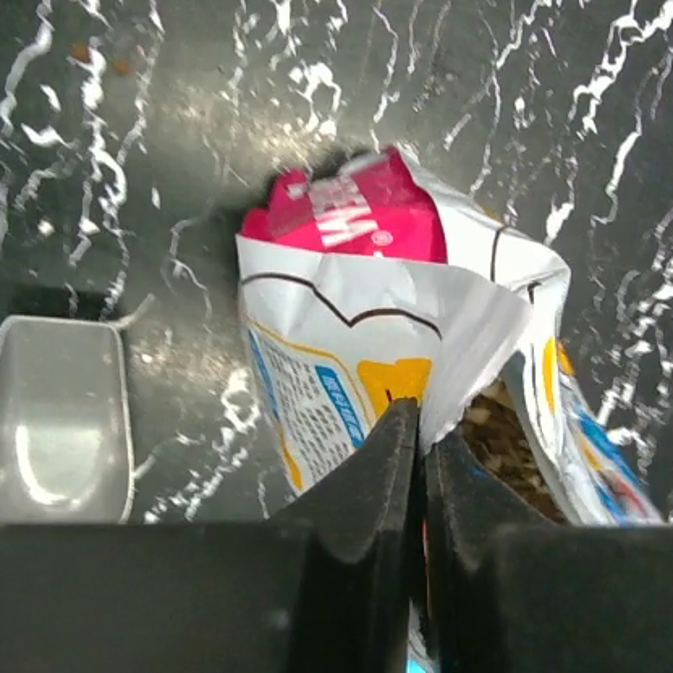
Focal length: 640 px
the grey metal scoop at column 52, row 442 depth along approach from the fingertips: 0.108 m
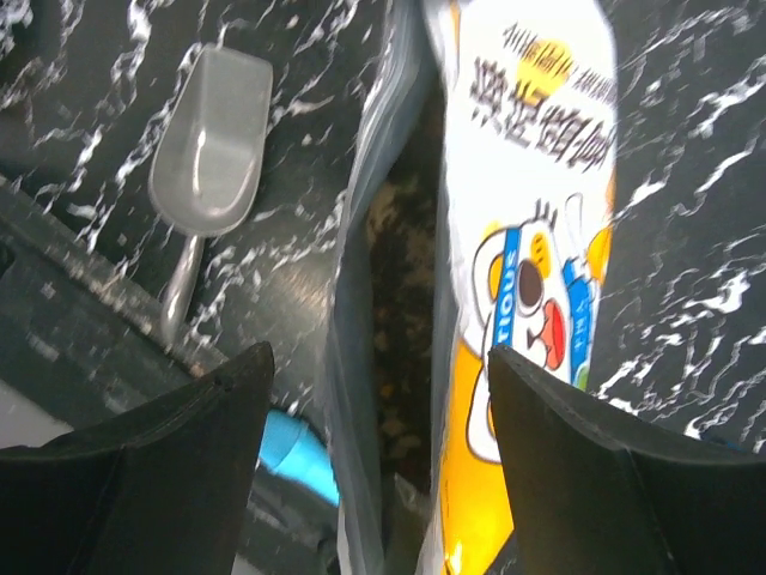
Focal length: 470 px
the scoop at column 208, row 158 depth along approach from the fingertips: 0.249 m
